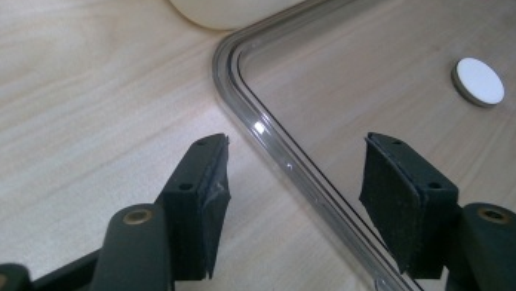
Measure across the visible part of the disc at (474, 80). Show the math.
Real size ≈ 3.6 cm
Endpoints: (457, 63), (497, 102)
Apparent size = sqrt((497 - 457)^2 + (102 - 63)^2) = 56 px
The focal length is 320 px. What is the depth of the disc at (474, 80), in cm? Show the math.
Depth = focal length * real size / apparent size = 320 * 3.6 / 56 = 20.6 cm
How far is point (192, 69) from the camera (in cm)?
15.5
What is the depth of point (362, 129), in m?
0.170
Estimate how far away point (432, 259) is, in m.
0.075
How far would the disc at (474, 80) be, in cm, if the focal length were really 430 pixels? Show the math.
Depth = focal length * real size / apparent size = 430 * 3.6 / 56 = 27.6 cm
